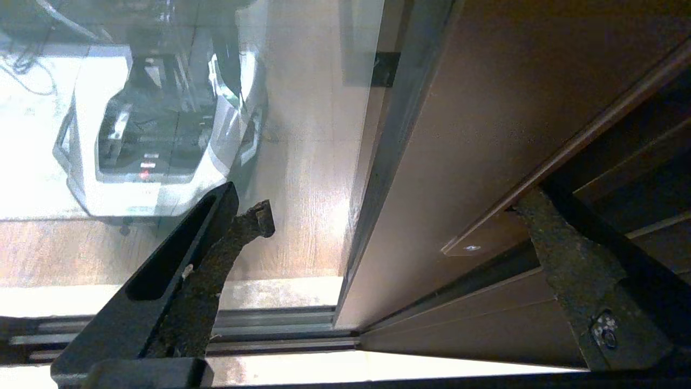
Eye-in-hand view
| estimated depth of point 59,343 | 37.3 in |
